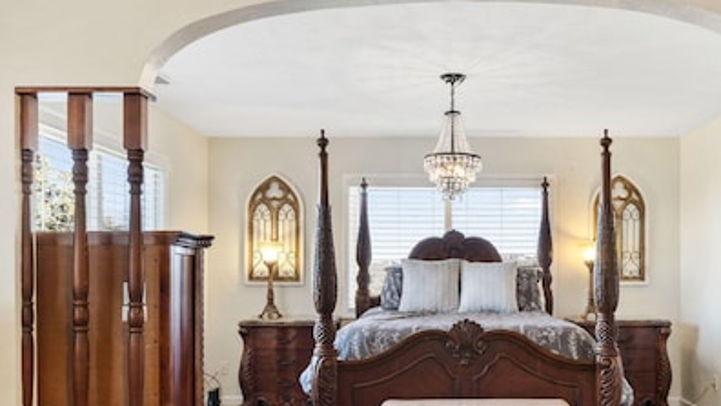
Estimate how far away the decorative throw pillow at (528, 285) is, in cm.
562.5
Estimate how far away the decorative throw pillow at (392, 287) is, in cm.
563.7
